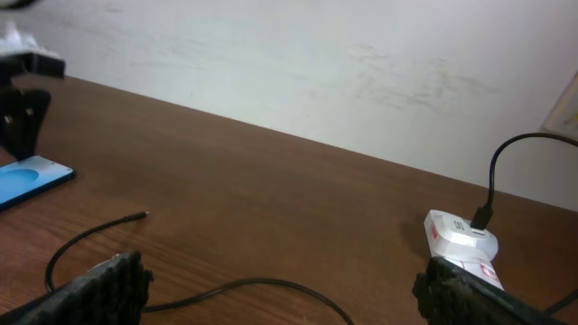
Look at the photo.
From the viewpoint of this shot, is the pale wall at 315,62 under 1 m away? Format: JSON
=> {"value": true}
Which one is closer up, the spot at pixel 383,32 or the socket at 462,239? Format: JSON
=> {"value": "socket at 462,239"}
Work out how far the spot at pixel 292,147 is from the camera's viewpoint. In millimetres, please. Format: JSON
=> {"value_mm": 589}
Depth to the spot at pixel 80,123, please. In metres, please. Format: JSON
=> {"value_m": 0.518}
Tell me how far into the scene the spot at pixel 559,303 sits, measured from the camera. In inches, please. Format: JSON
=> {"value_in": 13.5}
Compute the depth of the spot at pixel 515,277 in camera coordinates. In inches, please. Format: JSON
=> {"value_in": 14.5}
